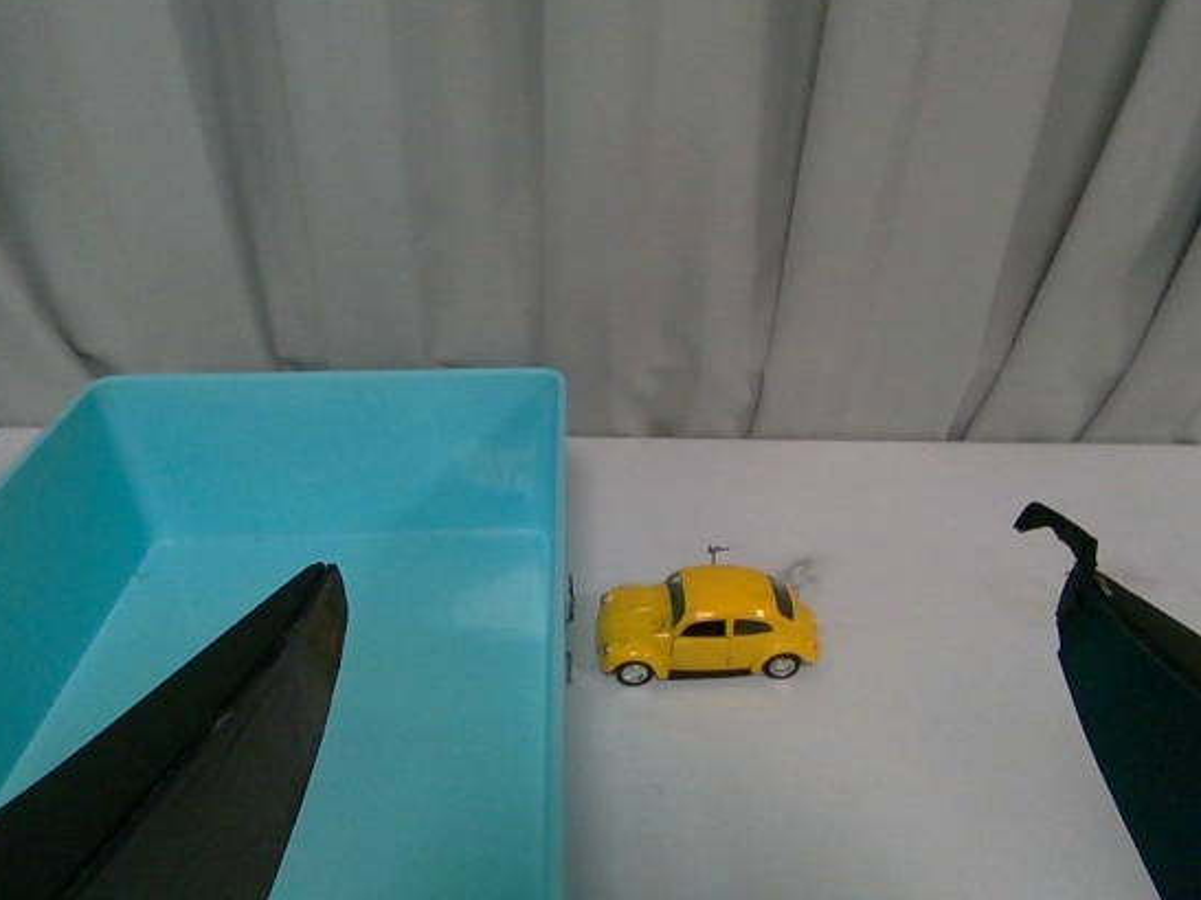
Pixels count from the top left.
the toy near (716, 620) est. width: 0.049 meters.
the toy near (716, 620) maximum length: 0.101 meters.
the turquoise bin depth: 0.475 meters.
